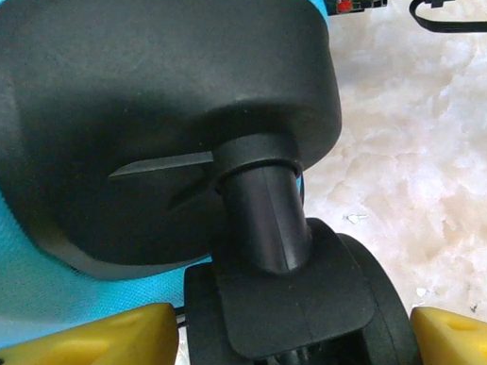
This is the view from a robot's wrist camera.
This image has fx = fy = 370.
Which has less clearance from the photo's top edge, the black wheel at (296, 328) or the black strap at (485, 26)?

The black strap

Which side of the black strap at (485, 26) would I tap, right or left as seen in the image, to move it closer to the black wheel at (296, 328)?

Right

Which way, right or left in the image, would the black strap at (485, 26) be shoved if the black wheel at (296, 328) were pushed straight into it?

Right

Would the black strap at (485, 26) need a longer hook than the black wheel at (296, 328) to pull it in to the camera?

Yes

